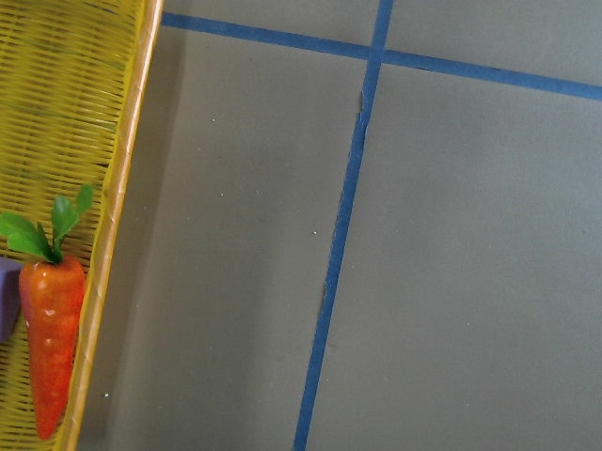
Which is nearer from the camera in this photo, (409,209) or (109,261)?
(109,261)

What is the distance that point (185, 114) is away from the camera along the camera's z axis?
0.333 m

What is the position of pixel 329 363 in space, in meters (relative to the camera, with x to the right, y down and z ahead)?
(0.023, 0.111, 0.346)

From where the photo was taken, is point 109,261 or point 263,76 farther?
point 263,76

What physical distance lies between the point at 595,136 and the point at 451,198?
0.118m

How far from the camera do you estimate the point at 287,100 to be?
0.331m

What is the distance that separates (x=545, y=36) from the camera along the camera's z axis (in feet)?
1.061

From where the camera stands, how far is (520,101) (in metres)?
0.327

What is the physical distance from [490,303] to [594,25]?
0.733ft

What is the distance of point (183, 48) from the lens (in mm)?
330

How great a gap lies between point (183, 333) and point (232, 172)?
0.134 metres

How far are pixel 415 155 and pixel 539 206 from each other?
0.103 metres

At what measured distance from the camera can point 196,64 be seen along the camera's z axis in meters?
0.330

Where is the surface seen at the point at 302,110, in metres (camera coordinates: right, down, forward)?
(0.001, -0.087, 0.332)

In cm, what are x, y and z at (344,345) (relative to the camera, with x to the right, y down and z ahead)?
(3.5, 9.6, 34.4)

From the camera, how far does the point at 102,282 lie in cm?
27.9

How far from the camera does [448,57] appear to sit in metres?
0.327

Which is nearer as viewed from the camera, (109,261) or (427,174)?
(109,261)

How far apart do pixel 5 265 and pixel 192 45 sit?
0.703ft

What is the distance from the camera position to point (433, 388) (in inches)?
13.56

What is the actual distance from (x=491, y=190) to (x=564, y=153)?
61mm
